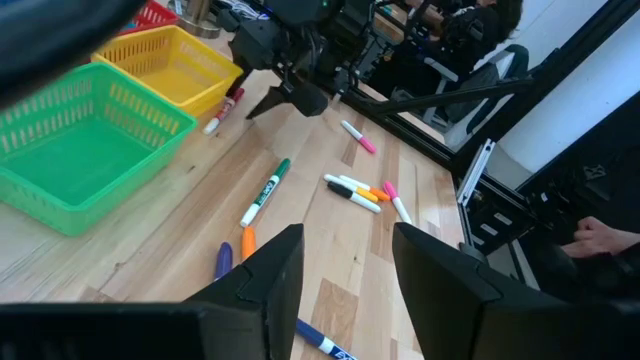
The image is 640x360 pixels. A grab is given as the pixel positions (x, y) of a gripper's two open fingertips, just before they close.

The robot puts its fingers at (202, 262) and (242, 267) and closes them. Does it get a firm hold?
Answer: Yes

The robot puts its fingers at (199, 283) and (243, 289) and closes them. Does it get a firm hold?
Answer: No

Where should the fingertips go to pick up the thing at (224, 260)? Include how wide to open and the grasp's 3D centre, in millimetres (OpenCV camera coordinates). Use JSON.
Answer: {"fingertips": [[205, 256], [242, 265]], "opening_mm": 35, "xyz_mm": [-90, 72, 298]}

